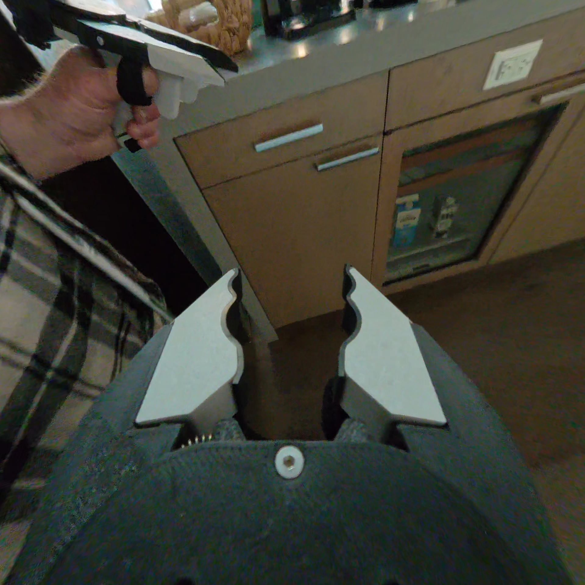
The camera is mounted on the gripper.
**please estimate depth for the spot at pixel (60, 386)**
About 8.1 inches.

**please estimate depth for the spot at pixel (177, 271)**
About 32.3 inches.

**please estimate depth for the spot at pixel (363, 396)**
About 2.6 inches.

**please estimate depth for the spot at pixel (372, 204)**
About 31.9 inches.

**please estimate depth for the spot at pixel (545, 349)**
About 41.7 inches.

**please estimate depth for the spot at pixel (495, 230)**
About 41.0 inches.

